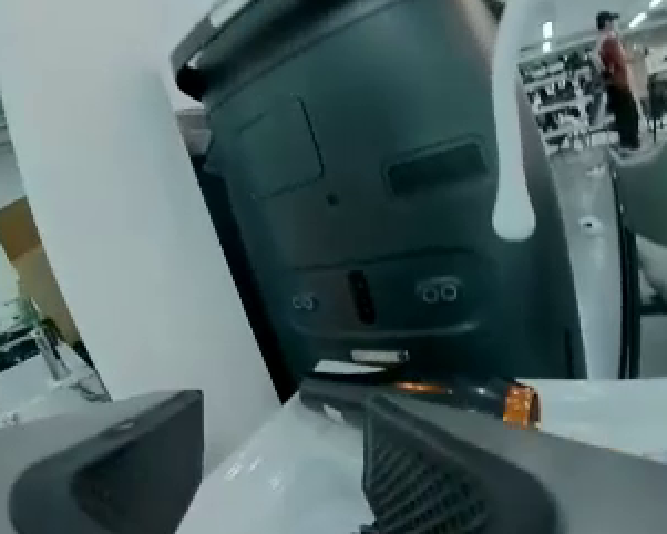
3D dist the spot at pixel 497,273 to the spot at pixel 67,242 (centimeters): 65
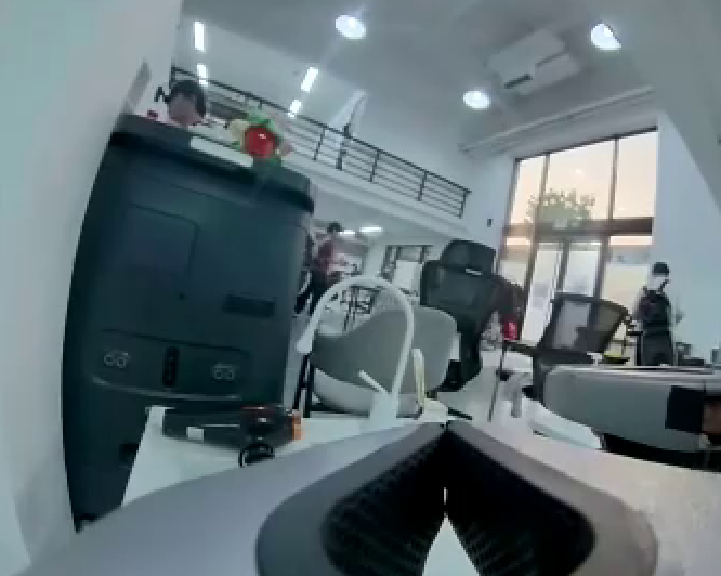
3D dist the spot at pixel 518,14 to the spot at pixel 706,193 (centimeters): 382
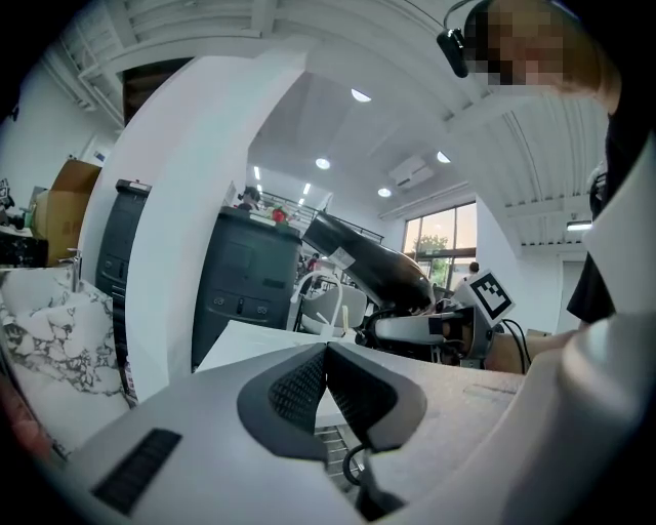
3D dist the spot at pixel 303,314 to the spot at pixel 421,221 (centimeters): 662
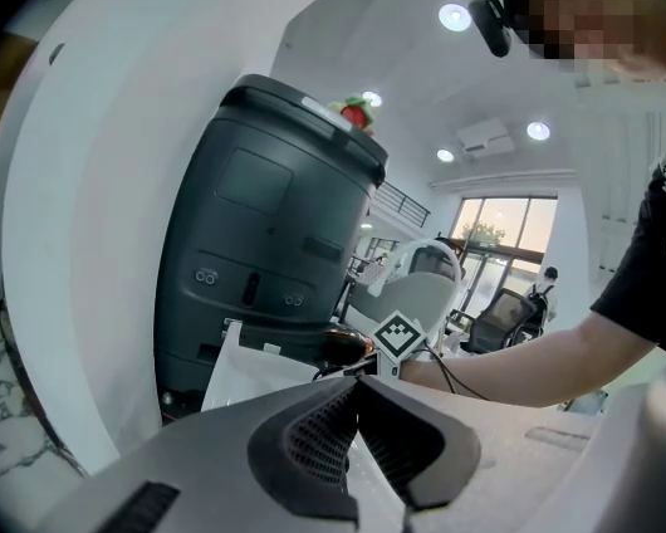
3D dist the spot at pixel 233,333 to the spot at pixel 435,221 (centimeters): 717
